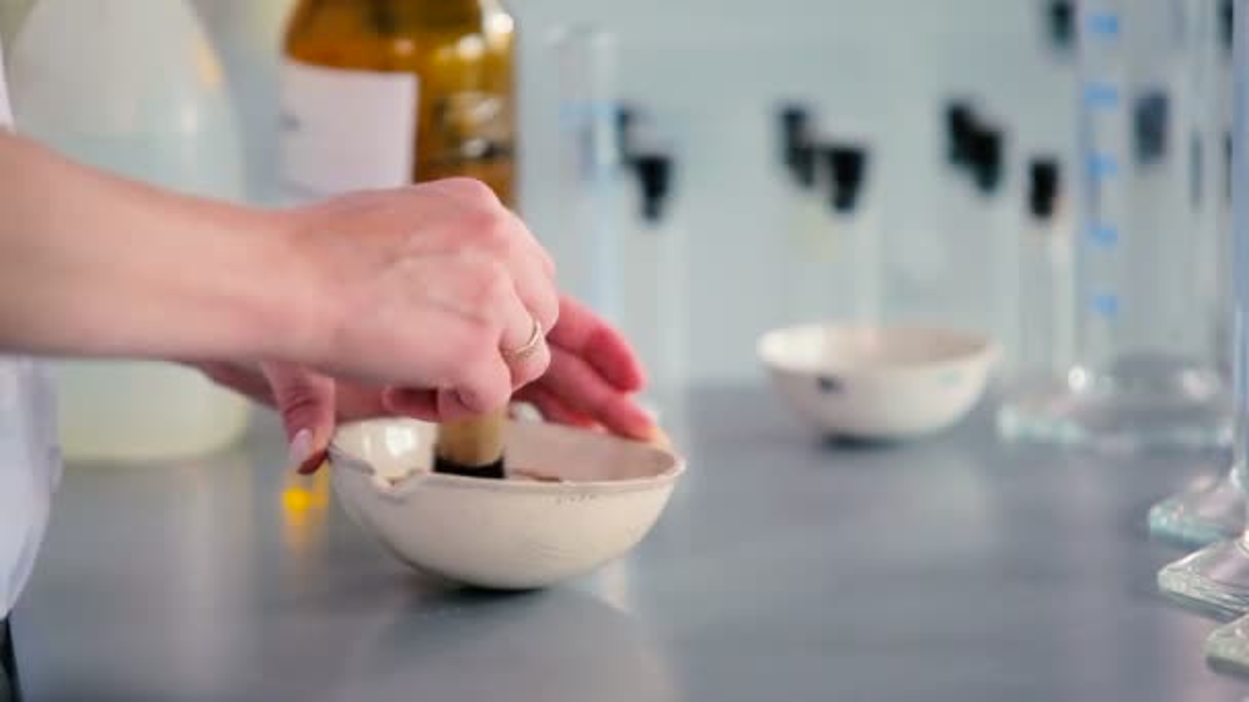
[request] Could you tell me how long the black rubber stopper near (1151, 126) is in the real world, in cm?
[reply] I'd say 4.0 cm.
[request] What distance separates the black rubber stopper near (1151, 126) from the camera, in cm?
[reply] Roughly 178.0 cm.
